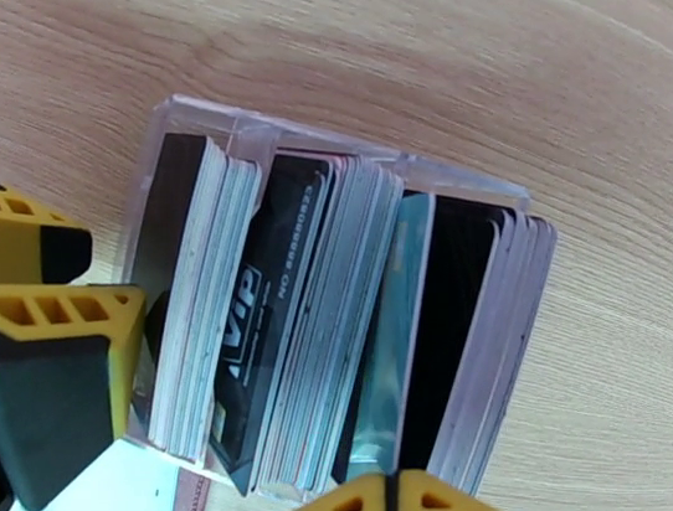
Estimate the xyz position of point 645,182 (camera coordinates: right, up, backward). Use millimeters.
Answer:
(131, 30, -193)

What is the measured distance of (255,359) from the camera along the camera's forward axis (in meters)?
0.128

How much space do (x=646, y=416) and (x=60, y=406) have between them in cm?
23.7

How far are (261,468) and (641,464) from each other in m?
0.196

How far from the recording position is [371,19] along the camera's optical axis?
178 millimetres

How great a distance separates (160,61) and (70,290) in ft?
0.320

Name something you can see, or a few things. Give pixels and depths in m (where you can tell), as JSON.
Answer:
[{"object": "teal-blue credit card", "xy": [384, 366], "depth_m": 0.122}, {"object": "clear slotted stand", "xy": [198, 120]}]

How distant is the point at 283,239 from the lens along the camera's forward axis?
0.416 ft

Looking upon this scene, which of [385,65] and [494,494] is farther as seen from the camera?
[494,494]

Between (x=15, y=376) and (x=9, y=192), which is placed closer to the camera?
(x=15, y=376)

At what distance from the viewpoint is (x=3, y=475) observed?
10.1 cm

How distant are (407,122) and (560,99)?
0.064 meters

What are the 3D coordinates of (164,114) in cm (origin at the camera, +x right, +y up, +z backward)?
(-6.3, 5.0, -17.7)

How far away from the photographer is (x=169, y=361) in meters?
0.131

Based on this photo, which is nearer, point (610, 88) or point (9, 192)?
point (9, 192)

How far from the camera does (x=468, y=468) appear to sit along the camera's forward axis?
0.115 m

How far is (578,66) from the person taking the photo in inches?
7.28

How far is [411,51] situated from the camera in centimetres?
18.1
